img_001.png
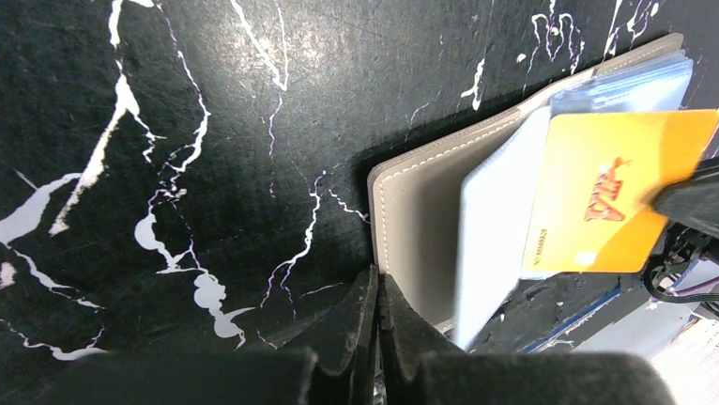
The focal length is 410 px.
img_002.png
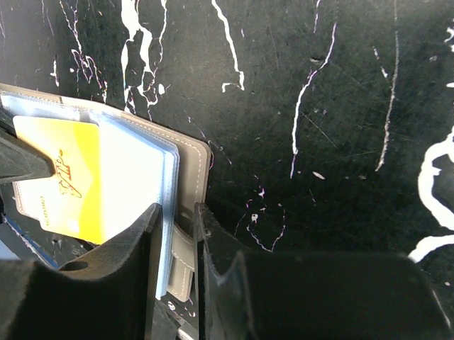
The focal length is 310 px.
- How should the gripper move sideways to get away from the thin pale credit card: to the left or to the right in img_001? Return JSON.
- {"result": "left"}
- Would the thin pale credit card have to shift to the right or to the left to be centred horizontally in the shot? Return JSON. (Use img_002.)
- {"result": "right"}
